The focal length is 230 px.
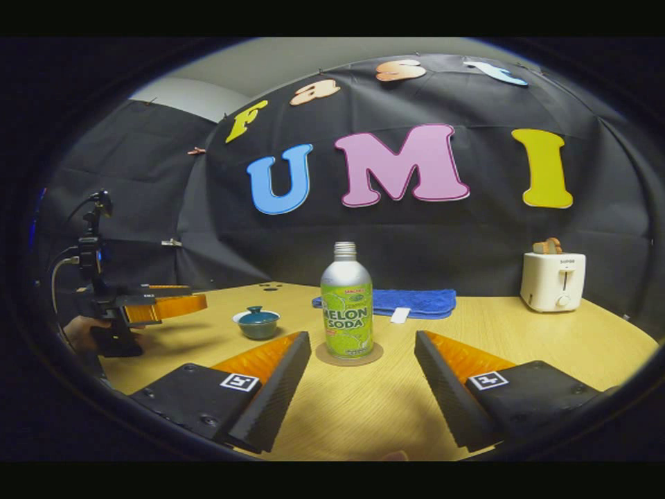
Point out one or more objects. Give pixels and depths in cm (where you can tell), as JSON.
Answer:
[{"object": "bottle", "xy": [346, 305], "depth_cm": 25.2}, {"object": "coaster", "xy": [351, 362], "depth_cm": 26.5}, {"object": "teacup", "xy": [258, 323], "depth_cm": 34.0}, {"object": "white toaster", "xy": [553, 280]}]

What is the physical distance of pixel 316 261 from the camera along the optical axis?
73.7 centimetres

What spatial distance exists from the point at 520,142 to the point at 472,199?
266mm

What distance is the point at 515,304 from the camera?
0.381 metres

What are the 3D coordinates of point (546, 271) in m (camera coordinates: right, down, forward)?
(0.427, 0.048, 0.288)

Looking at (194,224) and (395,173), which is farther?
(194,224)

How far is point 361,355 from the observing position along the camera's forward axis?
0.900 ft

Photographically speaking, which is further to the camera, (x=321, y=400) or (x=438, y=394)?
(x=321, y=400)

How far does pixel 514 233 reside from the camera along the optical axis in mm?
435

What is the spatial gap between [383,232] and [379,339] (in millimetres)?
363

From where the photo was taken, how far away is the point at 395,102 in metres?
0.522

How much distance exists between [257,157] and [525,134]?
92.9cm

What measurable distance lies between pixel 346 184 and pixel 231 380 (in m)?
0.641

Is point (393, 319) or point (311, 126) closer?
point (393, 319)

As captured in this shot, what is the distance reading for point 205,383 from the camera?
6.9 cm

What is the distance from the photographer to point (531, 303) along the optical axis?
321mm

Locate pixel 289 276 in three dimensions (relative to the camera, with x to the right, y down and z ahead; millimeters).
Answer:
(-160, 114, 806)

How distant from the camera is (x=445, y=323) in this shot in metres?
0.367
